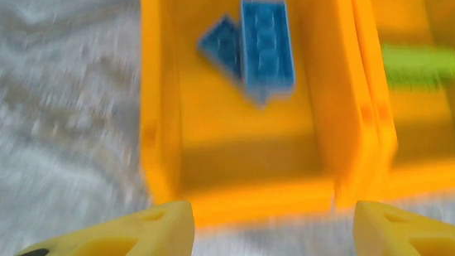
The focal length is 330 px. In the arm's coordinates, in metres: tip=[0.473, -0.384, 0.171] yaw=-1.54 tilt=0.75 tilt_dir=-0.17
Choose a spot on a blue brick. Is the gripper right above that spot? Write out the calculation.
Blue brick: pixel (267, 61)
Spot straight below the gripper: (241, 206)
Gap right in the image: about 0.015 m
Gap up in the image: about 0.089 m
Image right, in the arm's axes = (cos(yaw), sin(yaw)) = (cos(-1.54), sin(-1.54)) = (0.031, -1.000)
Image up, in the arm's axes = (-sin(yaw), cos(yaw)) = (1.000, 0.031)
Move = gap right * image right + gap up * image up = 0.015 * (0.031, -1.000) + 0.089 * (1.000, 0.031) = (0.089, -0.012) m
New position = tip + move = (0.473, -0.384) + (0.089, -0.012) = (0.562, -0.396) m
Distance to move = sqrt(0.089^2 + (-0.012)^2) = 0.090 m
Lined up (within 0.02 m)? 0.090 >= 0.02, so no
